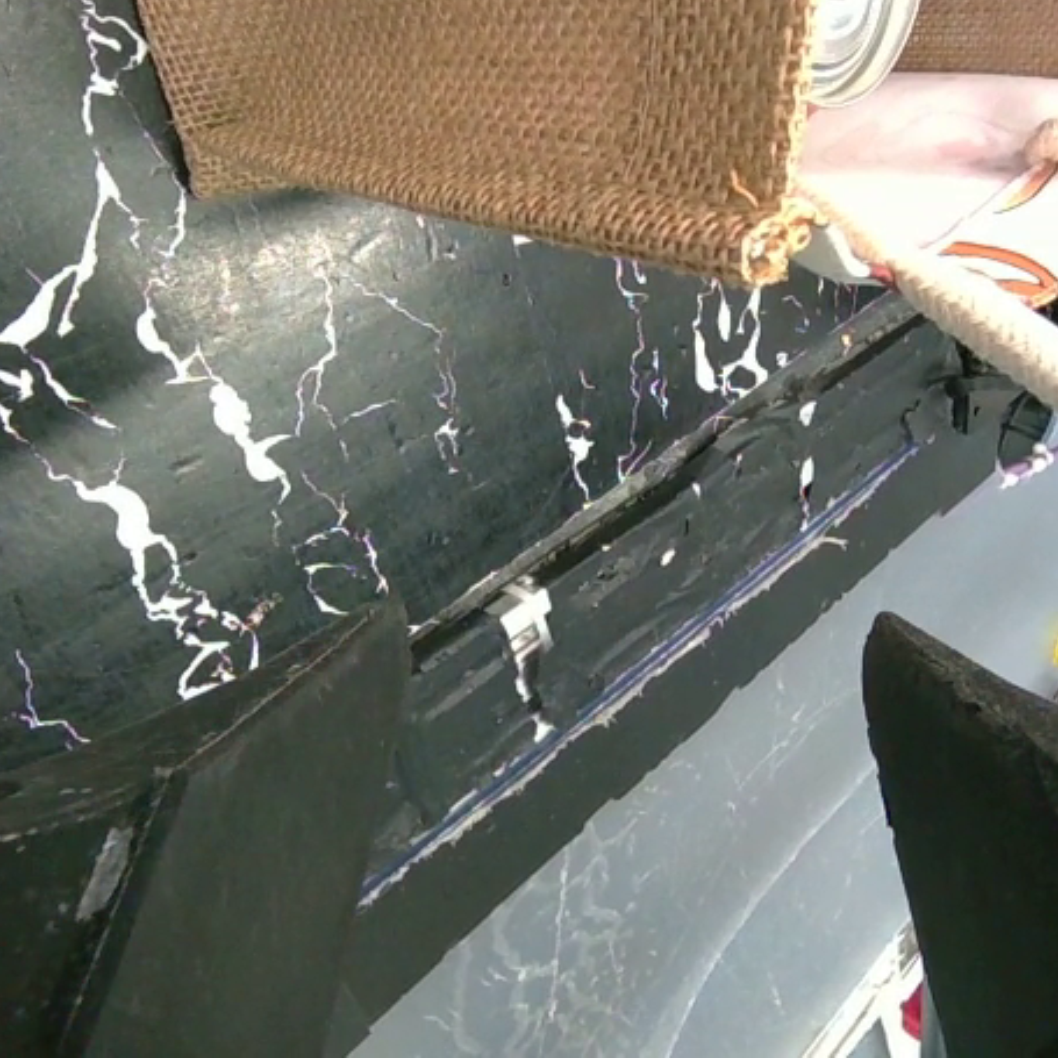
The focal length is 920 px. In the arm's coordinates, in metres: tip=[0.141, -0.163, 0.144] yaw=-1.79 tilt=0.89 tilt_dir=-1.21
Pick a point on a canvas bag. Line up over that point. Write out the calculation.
Canvas bag: at (589, 94)
Spot straight below the gripper: (272, 431)
Gap right in the picture ≈ 0.003 m
Gap up in the picture ≈ 0.080 m
Picture right, in the arm's axes = (cos(yaw), sin(yaw)) = (cos(-1.79), sin(-1.79)) = (-0.217, -0.976)
Picture up, in the arm's axes = (-sin(yaw), cos(yaw)) = (0.976, -0.217)
Move = gap right · picture right + gap up · picture up = 0.003 · (-0.217, -0.976) + 0.080 · (0.976, -0.217) = (0.077, -0.020) m
Goal = tip + move = (0.141, -0.163) + (0.077, -0.020) = (0.218, -0.183) m
Distance to move = √(0.077² + (-0.020)²) = 0.080 m
Lined up to begin with (within 0.02 m)? 0.080 ≥ 0.02, so no
